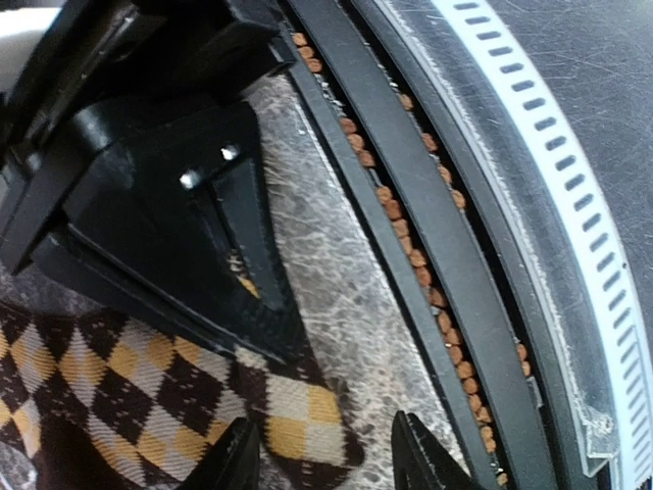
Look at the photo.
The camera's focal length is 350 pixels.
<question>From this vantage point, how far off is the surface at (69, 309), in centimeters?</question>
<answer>It's about 12.0 centimeters away.</answer>
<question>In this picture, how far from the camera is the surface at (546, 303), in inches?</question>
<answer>5.2 inches.</answer>
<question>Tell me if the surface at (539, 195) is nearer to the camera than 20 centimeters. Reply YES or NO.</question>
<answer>YES</answer>
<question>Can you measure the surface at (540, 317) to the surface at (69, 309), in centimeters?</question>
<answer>roughly 20.4 centimeters</answer>
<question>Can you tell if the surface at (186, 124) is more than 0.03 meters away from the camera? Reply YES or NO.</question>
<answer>YES</answer>
